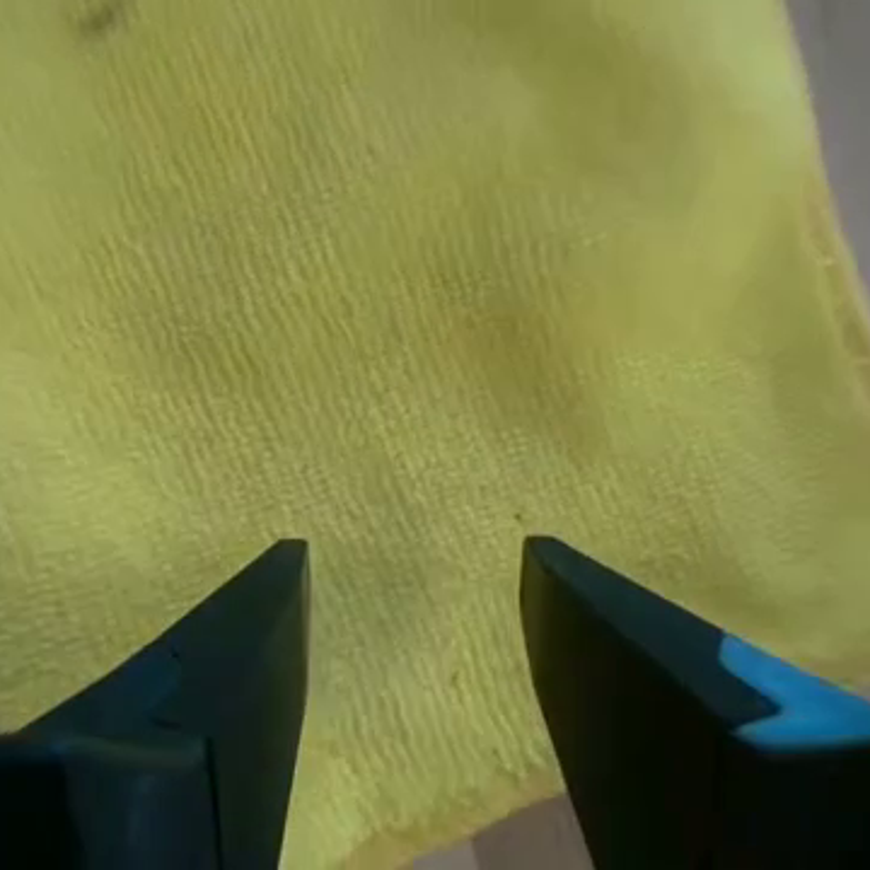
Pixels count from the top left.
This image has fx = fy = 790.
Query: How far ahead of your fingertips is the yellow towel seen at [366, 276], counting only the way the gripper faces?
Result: Roughly 2.8 centimetres
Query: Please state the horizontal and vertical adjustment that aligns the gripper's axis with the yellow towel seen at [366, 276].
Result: 0.8 centimetres left / 3.6 centimetres up
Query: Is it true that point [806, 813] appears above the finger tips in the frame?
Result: No
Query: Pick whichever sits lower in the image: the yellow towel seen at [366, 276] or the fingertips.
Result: The fingertips
